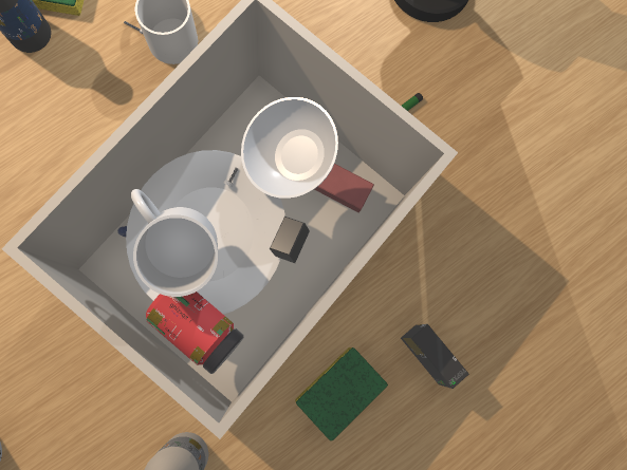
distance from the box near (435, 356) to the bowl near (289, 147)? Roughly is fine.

Best guess: 326 millimeters.

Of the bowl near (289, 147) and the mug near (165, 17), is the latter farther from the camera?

Yes.

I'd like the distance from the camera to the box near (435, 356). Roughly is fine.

The depth is 826 millimeters.

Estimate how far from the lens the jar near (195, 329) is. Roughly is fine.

It's about 706 millimeters away.

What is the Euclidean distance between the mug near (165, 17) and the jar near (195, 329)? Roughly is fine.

They're about 492 millimeters apart.

